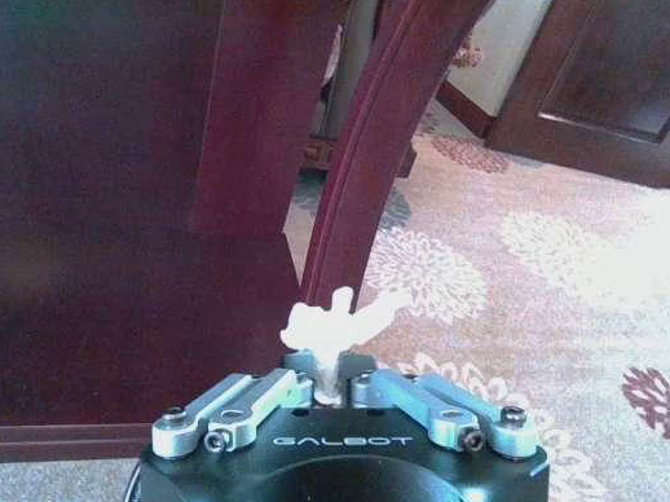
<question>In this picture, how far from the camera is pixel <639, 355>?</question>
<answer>Roughly 46.0 inches.</answer>
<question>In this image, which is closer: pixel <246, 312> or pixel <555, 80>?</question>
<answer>Pixel <246, 312>.</answer>
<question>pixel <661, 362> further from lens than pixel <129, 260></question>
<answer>Yes.</answer>
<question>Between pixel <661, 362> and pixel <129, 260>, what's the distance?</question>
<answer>Roughly 45.1 inches.</answer>
